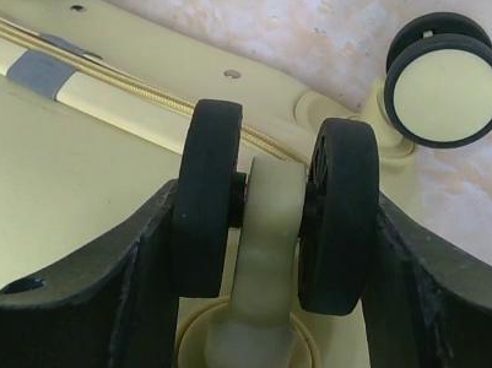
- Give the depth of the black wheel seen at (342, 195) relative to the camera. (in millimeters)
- 113 mm
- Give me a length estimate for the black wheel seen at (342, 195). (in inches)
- 1.9 in
